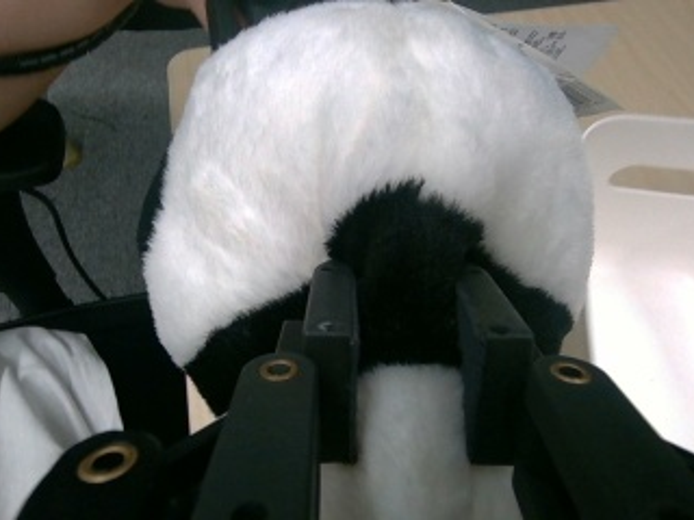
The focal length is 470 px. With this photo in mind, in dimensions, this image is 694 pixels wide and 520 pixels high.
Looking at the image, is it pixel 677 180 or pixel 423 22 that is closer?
pixel 423 22

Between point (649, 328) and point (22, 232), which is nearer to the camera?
point (649, 328)

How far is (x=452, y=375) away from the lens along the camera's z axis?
0.087 metres

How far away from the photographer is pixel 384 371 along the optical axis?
0.087m

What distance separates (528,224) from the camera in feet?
0.319

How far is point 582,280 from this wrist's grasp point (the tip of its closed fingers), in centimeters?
4.7

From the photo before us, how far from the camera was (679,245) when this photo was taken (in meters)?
0.329

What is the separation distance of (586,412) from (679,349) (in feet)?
1.218

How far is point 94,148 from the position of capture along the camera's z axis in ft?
4.046

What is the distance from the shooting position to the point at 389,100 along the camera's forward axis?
0.274 ft

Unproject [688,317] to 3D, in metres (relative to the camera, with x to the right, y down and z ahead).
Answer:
(0.266, 0.045, 0.364)

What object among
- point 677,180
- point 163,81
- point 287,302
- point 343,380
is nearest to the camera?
point 343,380

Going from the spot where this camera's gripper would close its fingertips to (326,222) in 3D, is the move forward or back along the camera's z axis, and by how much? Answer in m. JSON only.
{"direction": "back", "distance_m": 0.020}

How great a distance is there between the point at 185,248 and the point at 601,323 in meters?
0.352

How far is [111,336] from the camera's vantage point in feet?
1.571

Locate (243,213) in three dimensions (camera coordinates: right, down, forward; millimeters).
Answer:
(-20, -9, 92)

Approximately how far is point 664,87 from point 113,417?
24.09 inches

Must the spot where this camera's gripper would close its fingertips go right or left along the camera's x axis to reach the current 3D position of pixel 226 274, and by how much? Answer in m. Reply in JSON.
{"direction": "left", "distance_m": 0.034}

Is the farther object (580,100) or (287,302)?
(580,100)

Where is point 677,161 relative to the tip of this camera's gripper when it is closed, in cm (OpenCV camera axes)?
(19.1, -6.6, 17.0)

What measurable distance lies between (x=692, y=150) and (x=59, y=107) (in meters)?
1.463

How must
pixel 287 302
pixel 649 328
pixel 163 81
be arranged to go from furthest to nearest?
pixel 163 81 → pixel 649 328 → pixel 287 302

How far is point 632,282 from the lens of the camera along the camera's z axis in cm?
37.2

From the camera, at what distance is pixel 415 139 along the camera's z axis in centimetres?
8.5

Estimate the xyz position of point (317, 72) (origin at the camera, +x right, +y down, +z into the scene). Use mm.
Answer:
(-5, -34, 86)

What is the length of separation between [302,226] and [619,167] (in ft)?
0.859

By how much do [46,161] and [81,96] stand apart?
112.7 cm
